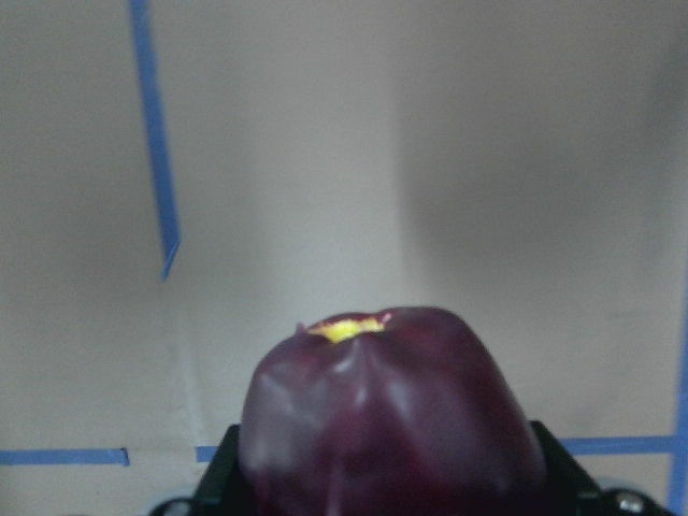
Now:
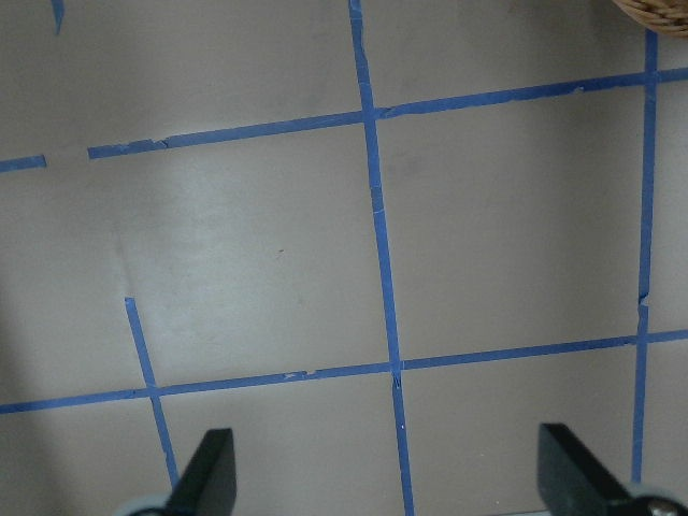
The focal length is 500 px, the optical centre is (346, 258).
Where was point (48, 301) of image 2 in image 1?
out of view
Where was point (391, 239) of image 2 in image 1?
out of view
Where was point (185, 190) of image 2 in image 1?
out of view
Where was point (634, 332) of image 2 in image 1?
out of view
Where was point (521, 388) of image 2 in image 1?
out of view
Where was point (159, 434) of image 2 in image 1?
out of view
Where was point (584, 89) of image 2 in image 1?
out of view
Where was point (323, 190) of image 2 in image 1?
out of view
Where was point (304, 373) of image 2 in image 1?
out of view
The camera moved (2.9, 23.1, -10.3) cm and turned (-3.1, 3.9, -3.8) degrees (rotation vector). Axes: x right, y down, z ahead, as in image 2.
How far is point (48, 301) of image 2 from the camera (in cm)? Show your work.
Same point in image 1: out of view, so can't triangulate
Estimated depth ≈ 48.1 cm
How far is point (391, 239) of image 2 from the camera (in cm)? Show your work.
Same point in image 1: out of view, so can't triangulate
Estimated depth ≈ 45.6 cm
